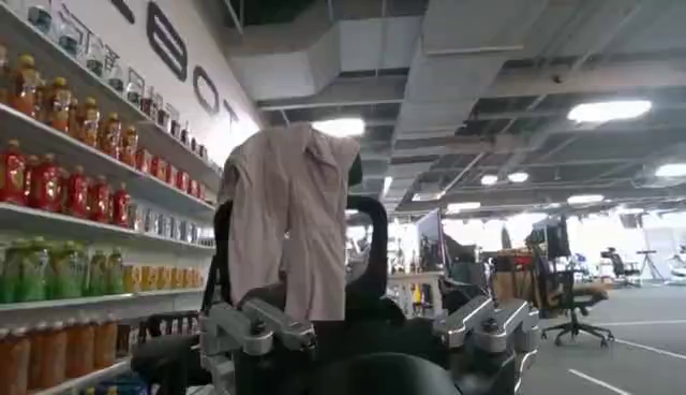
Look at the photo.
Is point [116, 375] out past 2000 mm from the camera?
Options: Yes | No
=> No
